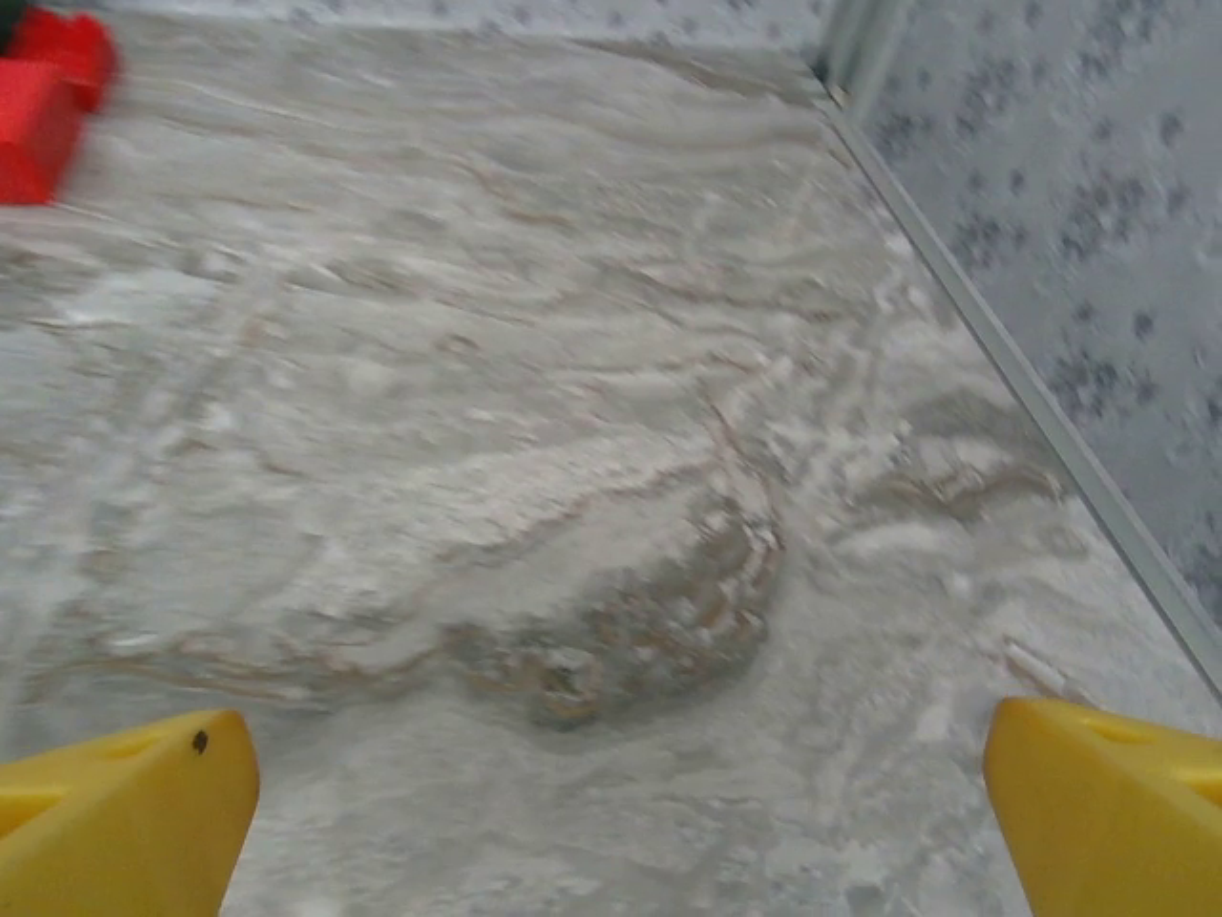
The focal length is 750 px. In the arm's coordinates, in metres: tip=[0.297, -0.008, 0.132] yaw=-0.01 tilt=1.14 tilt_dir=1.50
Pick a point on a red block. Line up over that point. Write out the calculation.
Red block: at (39, 106)
Going straight down, the gripper lands at: (559, 904)
Error right in the image ~ -0.221 m
Error up in the image ~ 0.267 m
Image right, in the arm's axes = (cos(yaw), sin(yaw)) = (cos(-0.01), sin(-0.01)) = (1.000, -0.010)
Image up, in the arm's axes = (-sin(yaw), cos(yaw)) = (0.010, 1.000)
Move = error right * image right + error up * image up = -0.221 * (1.000, -0.010) + 0.267 * (0.010, 1.000) = (-0.218, 0.269) m
New position = tip + move = (0.297, -0.008) + (-0.218, 0.269) = (0.079, 0.261) m
Distance to move = sqrt((-0.218)**2 + 0.269**2) = 0.346 m
Lined up already (within 0.02 m)? 0.346 >= 0.02, so no
